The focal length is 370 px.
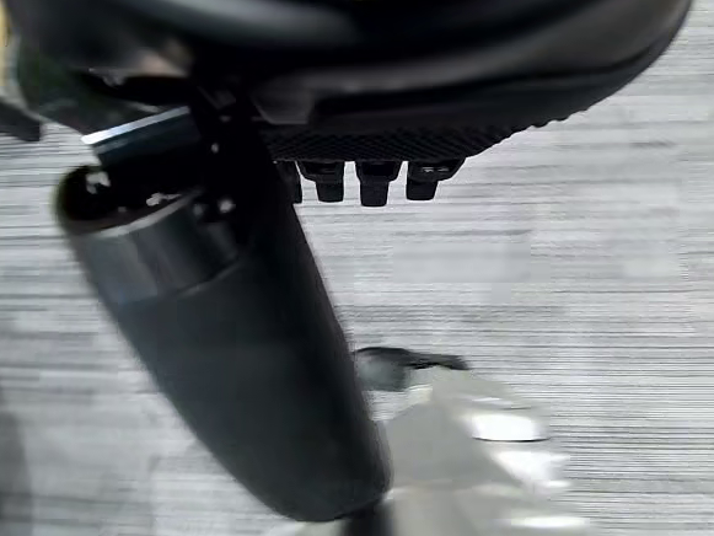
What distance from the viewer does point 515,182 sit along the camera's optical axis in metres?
0.606

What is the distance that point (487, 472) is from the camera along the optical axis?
16.1 cm

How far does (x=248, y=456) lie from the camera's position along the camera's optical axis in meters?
0.073

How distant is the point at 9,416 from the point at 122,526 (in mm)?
263

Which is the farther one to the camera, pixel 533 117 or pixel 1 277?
pixel 1 277

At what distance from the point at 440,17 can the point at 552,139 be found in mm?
662

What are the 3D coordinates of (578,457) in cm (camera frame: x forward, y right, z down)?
(59.1, 35.2, 30.2)

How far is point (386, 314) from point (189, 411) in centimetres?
54.6

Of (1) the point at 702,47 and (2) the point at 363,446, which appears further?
(1) the point at 702,47

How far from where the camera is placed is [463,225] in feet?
1.988

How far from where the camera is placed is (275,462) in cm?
7.6

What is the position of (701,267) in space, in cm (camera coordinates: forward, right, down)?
(59.0, 54.2, -0.1)

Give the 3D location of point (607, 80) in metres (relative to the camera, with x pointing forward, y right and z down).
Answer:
(0.061, 0.040, -0.030)

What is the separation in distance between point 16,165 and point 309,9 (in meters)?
0.834

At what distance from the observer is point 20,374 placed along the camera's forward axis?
607 millimetres

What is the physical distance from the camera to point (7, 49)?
65.3cm

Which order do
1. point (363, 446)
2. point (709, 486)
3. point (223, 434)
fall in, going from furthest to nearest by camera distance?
point (709, 486)
point (363, 446)
point (223, 434)

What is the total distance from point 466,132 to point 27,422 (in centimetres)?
82.5

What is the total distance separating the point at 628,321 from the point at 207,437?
2.283ft

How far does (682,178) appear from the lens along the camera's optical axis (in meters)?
0.596

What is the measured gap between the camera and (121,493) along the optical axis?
0.596 m

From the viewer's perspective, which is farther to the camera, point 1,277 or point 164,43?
point 1,277

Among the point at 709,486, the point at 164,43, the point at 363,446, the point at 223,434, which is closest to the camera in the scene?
the point at 164,43
